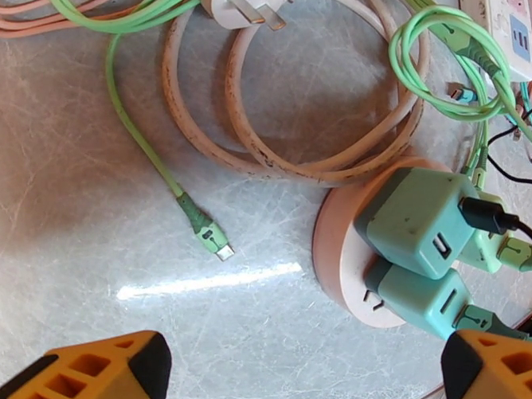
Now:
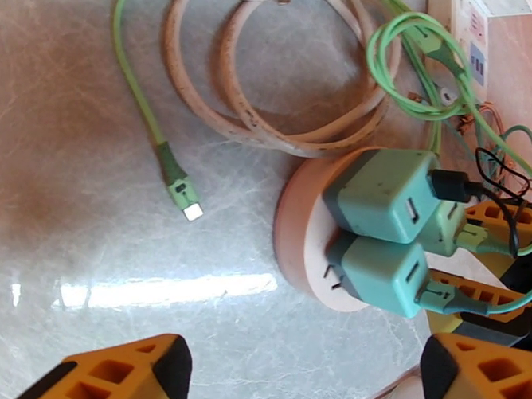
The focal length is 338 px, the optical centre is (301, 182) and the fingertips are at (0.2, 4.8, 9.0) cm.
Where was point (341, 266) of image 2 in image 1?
[378, 294]
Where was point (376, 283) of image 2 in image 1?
[412, 314]
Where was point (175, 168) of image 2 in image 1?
[199, 217]
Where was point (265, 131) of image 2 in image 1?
[283, 169]
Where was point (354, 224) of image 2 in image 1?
[386, 255]
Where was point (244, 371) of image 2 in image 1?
[295, 383]
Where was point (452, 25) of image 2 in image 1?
[487, 0]
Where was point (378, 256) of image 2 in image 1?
[412, 287]
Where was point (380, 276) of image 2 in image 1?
[414, 309]
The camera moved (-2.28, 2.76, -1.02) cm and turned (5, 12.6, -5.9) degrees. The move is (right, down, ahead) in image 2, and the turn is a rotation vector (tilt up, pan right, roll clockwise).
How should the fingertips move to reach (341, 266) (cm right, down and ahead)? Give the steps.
In image 1: (378, 294)
Lens distortion: small
Without the rotation = (378, 294) rotated by (-5, -12.6, 5.9) degrees = (290, 329)
Shift in y = 329 - 266 = 63 px
Pixels from centre = 329 - 182 = 147 px
Depth = (focal length * move down - pixels from centre * move ahead) / shift = (338 * 2.76 - 147 * (-1.02)) / 63 = (932.88 - (-149.94)) / 63 = 1082.82 / 63 = 17.2 cm
Right of the camera ≈ 2.1 cm
Down from the camera ≈ 4.4 cm
Offset = (right, down, depth) - fingertips = (2.1, 4.4, 17.2) - (0.2, 4.8, 9.0) = (1.9, -0.4, 8.2) cm
Between the fingers? no
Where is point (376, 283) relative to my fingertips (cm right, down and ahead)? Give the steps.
In image 1: (412, 314)
Lens distortion: too large to triangulate
Estimated depth ≈ 14.7 cm
Right of the camera ≈ 3.4 cm
Down from the camera ≈ 4.6 cm
Offset = (right, down, depth) - fingertips = (3.4, 4.6, 14.7) - (0.2, 4.8, 9.0) = (3.2, -0.2, 5.7) cm
Between the fingers? no
